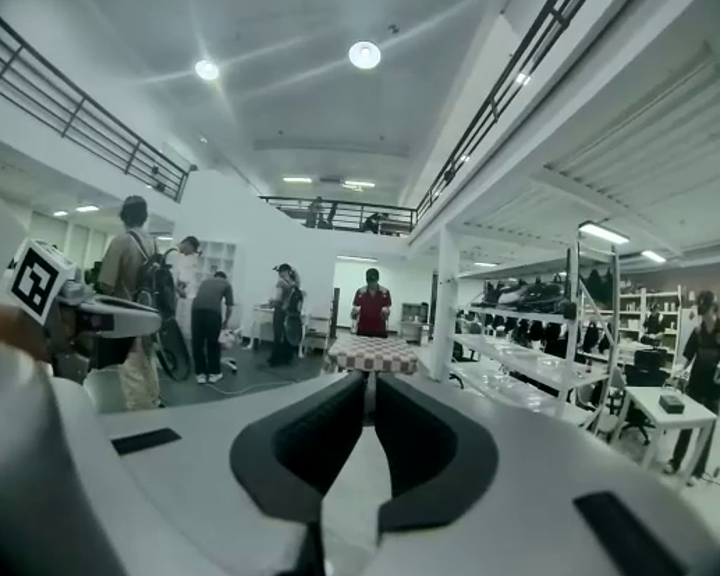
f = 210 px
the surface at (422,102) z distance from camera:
360.7 cm.
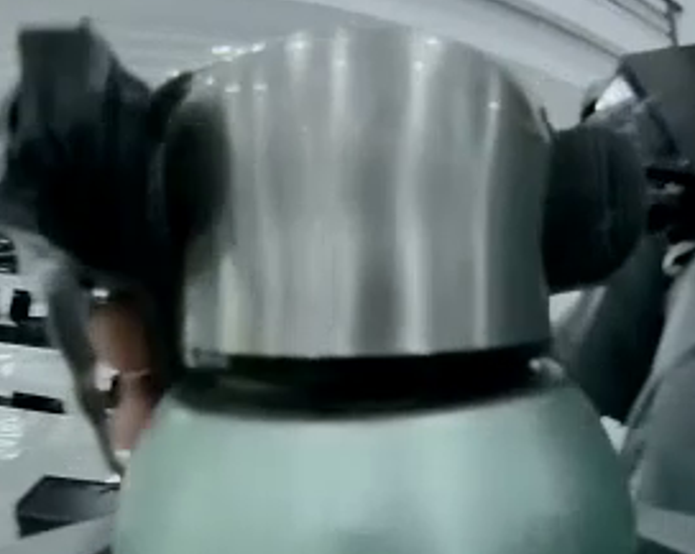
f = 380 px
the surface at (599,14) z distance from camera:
148.1 cm.
